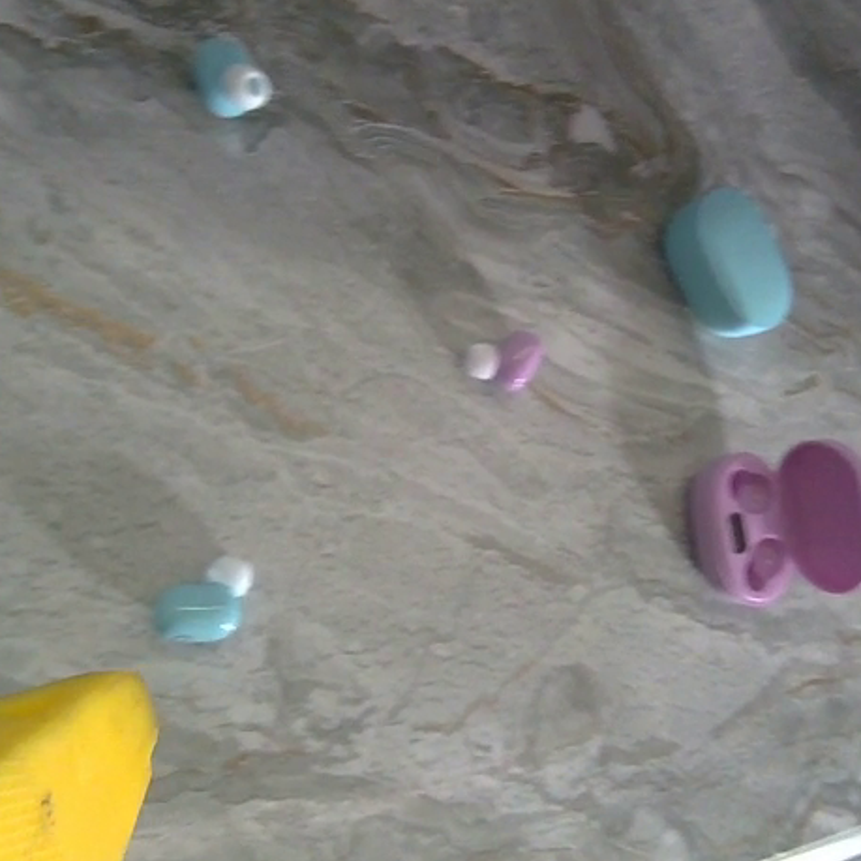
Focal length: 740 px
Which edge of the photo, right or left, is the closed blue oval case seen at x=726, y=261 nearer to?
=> right
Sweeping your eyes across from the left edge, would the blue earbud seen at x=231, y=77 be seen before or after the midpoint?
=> before
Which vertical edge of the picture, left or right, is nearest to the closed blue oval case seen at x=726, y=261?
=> right
